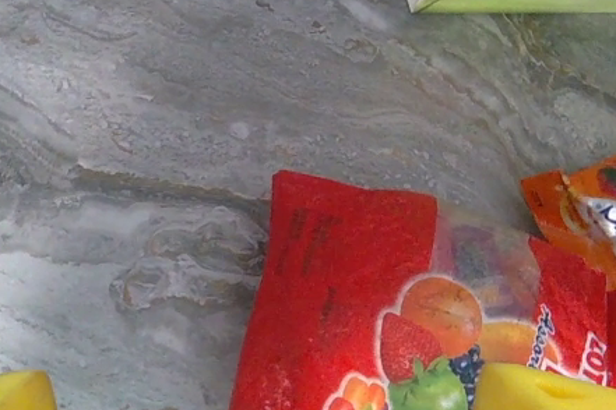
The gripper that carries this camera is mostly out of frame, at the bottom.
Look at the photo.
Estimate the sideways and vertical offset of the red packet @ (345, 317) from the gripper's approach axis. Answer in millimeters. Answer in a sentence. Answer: The sideways and vertical offset from the gripper's axis to the red packet @ (345, 317) is 35 mm right and 72 mm down.
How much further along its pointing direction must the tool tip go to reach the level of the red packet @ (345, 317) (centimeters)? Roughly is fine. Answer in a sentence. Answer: To be level with the red packet @ (345, 317), the gripper must still advance 11 cm.
